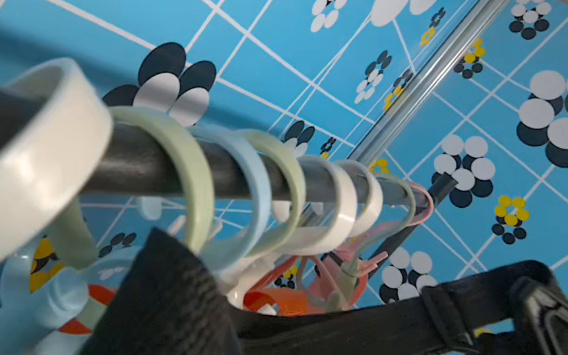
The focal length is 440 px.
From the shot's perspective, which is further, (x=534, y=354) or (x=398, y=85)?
(x=398, y=85)

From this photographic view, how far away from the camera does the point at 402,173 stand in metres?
0.920

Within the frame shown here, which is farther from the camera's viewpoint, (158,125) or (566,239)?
(566,239)

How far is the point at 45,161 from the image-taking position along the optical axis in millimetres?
65

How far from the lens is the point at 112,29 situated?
33.5 cm

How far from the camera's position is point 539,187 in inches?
32.83

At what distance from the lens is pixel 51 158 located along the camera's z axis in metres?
0.066

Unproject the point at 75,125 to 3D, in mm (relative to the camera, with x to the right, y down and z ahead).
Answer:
(-36, -8, 70)

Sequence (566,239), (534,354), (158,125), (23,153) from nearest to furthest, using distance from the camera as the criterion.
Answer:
(23,153) → (158,125) → (534,354) → (566,239)

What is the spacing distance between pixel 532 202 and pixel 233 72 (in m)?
0.576

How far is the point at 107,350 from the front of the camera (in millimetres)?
70

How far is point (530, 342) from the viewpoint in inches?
11.06

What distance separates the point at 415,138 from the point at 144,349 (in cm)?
88.7

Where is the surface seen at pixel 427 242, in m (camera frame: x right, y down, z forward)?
(0.243, 0.097, 0.904)

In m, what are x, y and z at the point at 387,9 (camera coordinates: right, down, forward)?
(0.143, -0.227, 0.647)

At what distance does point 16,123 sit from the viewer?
0.064 meters

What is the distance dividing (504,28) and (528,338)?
0.699 meters

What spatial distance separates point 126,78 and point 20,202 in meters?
0.349

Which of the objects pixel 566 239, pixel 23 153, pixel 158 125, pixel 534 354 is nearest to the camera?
pixel 23 153

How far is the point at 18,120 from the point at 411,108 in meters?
0.884

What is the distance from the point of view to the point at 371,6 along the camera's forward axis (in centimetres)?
61.0

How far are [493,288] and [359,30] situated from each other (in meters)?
0.424

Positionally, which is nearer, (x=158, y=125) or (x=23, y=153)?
(x=23, y=153)
